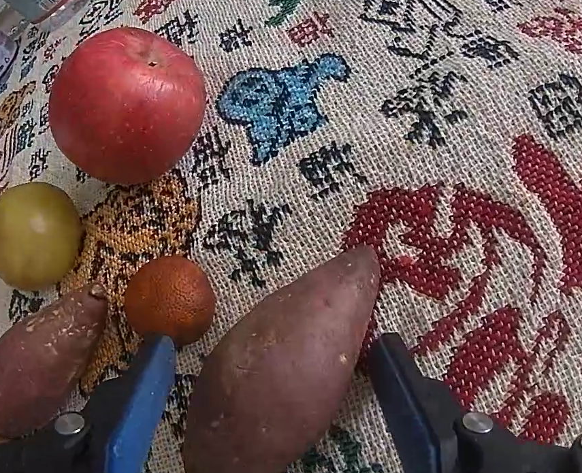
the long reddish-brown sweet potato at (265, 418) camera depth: 9.6 cm
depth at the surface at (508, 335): 11.1 cm
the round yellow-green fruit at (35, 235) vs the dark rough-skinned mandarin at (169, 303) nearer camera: the dark rough-skinned mandarin
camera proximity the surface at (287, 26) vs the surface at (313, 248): the surface at (313, 248)
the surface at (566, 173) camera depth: 11.8 cm
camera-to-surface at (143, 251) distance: 17.2 cm
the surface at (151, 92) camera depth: 14.0 cm
